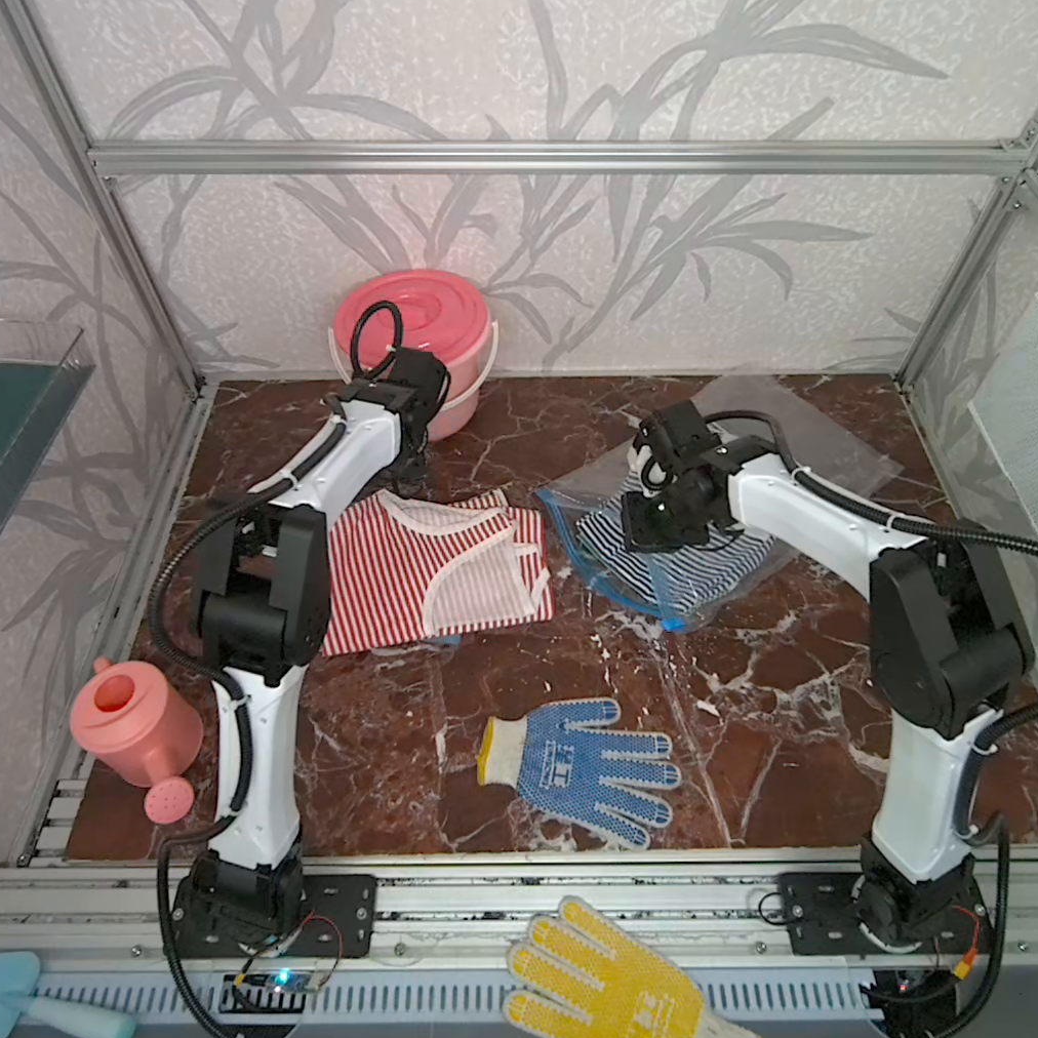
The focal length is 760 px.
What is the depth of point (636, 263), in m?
1.12
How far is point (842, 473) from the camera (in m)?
1.12
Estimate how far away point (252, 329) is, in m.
1.20
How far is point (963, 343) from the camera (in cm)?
114.6
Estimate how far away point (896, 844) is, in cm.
64.1
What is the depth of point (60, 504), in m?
0.94
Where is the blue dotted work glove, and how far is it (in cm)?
(563, 759), 84.6 cm
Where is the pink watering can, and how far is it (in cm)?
(128, 716), 76.5 cm
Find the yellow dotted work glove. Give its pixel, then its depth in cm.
(636, 994), 70.6 cm
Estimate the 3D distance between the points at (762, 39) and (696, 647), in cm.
72.6
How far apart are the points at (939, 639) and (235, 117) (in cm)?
93.7
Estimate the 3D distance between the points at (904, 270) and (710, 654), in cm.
64.9
